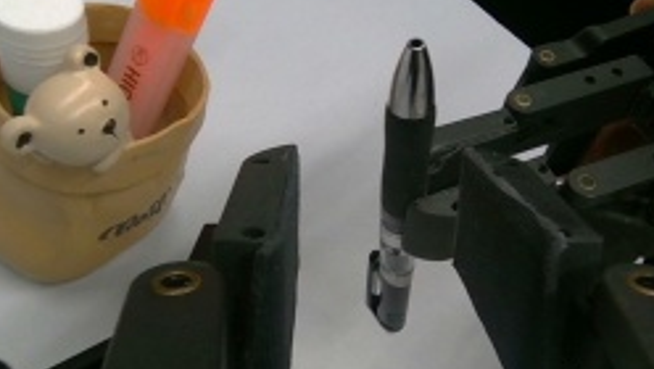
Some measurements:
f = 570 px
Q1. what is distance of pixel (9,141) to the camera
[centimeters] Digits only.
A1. 15.1

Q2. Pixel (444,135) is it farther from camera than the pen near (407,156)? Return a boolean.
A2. true

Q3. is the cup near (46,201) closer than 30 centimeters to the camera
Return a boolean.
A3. true

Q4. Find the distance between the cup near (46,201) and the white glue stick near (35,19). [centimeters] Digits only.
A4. 5.9

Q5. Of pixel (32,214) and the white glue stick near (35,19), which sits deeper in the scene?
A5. pixel (32,214)

